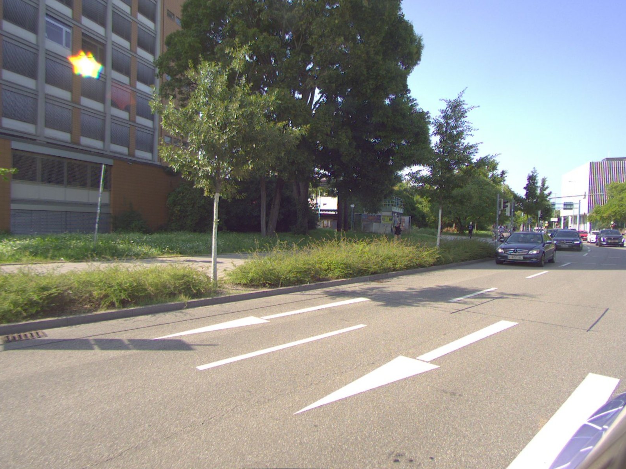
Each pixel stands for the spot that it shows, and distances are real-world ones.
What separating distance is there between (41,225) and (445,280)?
19.9 metres

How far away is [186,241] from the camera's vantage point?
17.2 metres

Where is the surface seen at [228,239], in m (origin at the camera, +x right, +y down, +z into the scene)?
(-4.30, 0.24, 19.46)

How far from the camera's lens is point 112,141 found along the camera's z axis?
1509 inches

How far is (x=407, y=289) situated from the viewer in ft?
32.4

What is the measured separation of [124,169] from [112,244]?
507 inches

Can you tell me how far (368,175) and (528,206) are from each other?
17.0 metres

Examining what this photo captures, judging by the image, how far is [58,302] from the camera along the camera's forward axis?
6216 millimetres

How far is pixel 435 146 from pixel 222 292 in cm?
1210

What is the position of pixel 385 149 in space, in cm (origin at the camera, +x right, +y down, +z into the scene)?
(415, -469, 2266)

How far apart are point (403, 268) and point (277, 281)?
5.40 m

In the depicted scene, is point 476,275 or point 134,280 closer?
point 134,280

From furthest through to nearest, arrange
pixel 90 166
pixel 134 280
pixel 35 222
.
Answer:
pixel 90 166 → pixel 35 222 → pixel 134 280

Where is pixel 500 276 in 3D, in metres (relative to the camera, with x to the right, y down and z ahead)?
(5.75, 1.24, 12.45)

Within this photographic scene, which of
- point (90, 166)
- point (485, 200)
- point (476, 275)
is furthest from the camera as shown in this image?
point (485, 200)

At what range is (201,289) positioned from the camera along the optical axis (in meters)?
7.92

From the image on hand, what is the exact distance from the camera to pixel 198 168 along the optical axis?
28.4ft

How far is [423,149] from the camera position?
17974 millimetres

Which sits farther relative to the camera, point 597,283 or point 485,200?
point 485,200

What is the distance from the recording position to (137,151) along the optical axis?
41.5 m

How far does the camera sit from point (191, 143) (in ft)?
23.9

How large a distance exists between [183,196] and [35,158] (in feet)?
32.0
